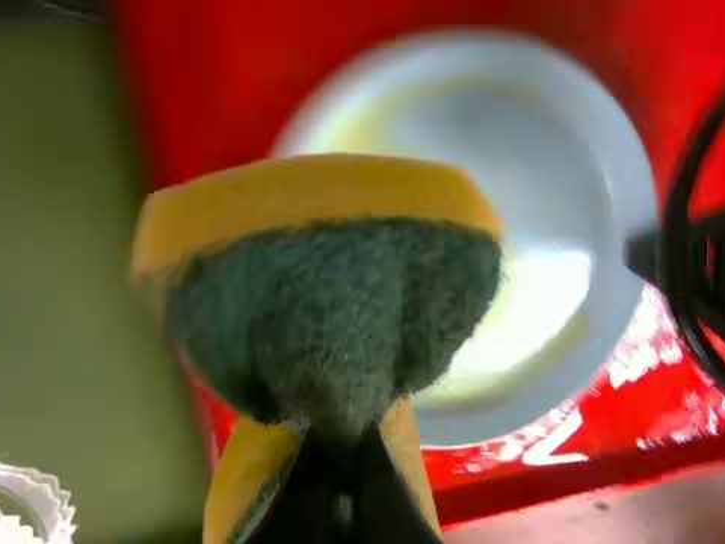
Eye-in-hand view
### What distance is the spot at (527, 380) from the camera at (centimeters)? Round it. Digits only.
26

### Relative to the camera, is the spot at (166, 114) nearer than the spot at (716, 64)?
Yes.

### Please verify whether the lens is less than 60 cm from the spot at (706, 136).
Yes.

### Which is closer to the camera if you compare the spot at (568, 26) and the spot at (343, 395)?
spot at (343, 395)

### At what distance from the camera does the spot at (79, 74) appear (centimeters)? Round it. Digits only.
19

